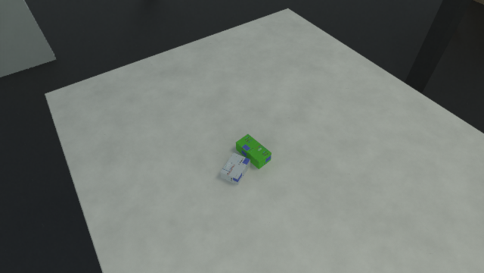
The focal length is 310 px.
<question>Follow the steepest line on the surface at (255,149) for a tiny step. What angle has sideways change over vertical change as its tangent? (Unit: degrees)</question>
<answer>90</answer>
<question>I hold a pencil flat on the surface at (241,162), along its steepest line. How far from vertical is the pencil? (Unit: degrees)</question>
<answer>89</answer>
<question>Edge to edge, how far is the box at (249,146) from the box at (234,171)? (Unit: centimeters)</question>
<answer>0.5</answer>
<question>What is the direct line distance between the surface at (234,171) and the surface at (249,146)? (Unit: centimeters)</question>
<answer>6.4</answer>
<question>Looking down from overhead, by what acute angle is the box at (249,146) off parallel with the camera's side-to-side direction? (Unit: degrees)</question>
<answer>48</answer>
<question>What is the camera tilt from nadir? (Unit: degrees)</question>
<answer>41</answer>
